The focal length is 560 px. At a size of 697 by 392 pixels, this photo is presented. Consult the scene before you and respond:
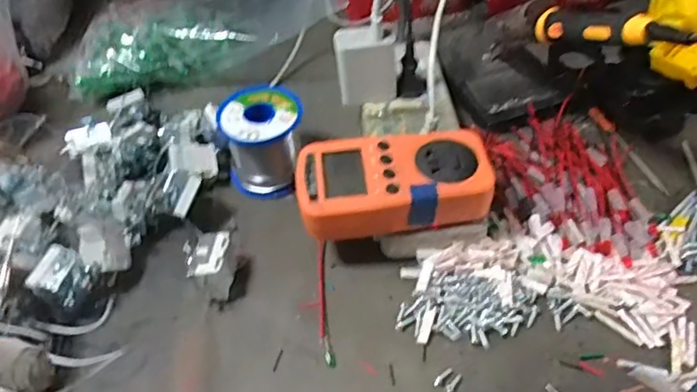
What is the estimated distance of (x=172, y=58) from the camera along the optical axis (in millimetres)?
552

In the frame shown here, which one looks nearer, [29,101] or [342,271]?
[342,271]

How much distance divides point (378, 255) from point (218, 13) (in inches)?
13.75

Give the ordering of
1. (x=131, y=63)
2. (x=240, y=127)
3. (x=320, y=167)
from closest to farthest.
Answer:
(x=320, y=167)
(x=240, y=127)
(x=131, y=63)

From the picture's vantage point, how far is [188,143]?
0.462 meters

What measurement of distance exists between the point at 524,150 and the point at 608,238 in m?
0.102

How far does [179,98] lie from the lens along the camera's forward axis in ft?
1.784

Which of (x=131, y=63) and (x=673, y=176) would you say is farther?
(x=131, y=63)

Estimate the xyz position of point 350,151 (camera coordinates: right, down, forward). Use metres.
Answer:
(0.001, -0.031, 0.388)

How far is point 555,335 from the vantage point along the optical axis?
359 mm

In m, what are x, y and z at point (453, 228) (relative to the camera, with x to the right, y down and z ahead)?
(0.072, 0.023, 0.385)

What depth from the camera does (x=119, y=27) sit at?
1.750 ft

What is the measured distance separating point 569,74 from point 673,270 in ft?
0.681

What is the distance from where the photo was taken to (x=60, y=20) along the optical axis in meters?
0.629

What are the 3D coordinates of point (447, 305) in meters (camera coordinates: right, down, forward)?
(0.066, 0.073, 0.372)

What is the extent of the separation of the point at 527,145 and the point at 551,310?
151 millimetres

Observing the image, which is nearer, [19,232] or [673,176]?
[19,232]

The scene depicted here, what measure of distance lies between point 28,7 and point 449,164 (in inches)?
19.28

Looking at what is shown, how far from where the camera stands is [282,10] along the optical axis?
55.0cm

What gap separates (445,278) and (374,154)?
0.098 meters

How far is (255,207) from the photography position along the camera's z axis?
44.7cm

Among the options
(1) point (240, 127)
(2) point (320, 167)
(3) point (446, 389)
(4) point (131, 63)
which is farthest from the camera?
(4) point (131, 63)

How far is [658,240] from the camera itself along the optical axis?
15.55 inches
